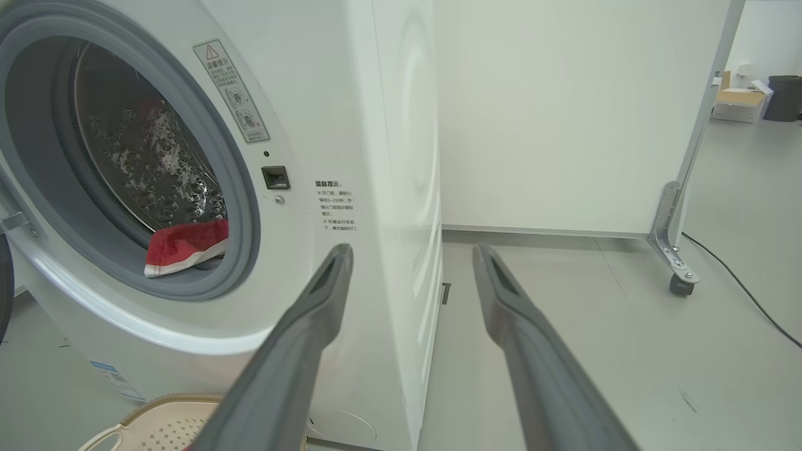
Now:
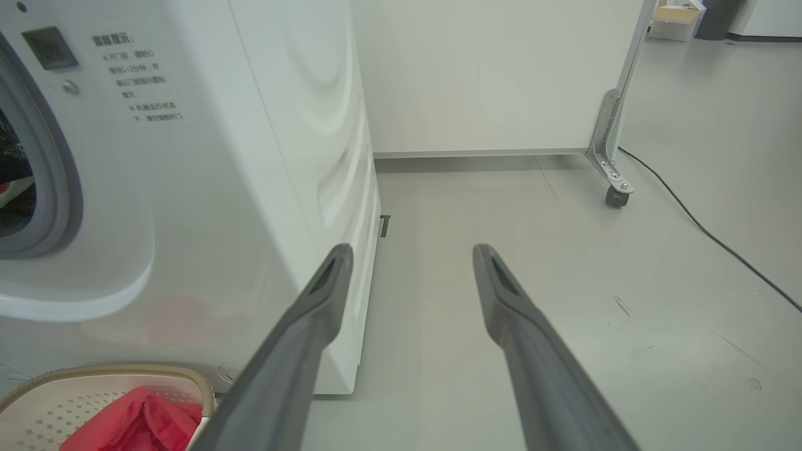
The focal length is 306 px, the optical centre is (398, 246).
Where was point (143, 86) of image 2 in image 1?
[337, 210]
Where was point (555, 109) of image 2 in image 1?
[615, 198]
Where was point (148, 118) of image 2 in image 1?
[333, 227]
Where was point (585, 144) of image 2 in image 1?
[646, 229]
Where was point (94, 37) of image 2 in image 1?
[316, 181]
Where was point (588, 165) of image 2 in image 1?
[649, 249]
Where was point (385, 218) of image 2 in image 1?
[446, 285]
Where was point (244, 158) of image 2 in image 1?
[386, 256]
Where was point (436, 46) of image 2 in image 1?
[504, 142]
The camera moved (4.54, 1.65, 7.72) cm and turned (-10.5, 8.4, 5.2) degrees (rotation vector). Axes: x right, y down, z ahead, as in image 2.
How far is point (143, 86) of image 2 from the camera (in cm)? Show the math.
Same point in image 1: (337, 210)
Lens distortion: small
Without the rotation = (337, 210) rotated by (10.5, -8.4, -5.2) degrees = (279, 157)
Parallax in x = 279 - 143 = 136 px
Pixels from centre = 279 - 398 = -119 px
Depth = (focal length * move right - pixels from centre * move ahead) / parallax = (306 * 4.54 - (-119) * 7.72) / 136 = (1389.24 - (-918.68)) / 136 = 2307.92 / 136 = 17.0 cm
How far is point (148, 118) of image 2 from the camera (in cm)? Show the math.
Same point in image 1: (333, 227)
Lens distortion: small
Without the rotation = (333, 227) rotated by (10.5, -8.4, -5.2) degrees = (277, 176)
Parallax in x = 277 - 148 = 129 px
Pixels from centre = 277 - 398 = -121 px
Depth = (focal length * move right - pixels from centre * move ahead) / parallax = (306 * 4.54 - (-121) * 7.72) / 129 = (1389.24 - (-934.12)) / 129 = 2323.36 / 129 = 18.0 cm
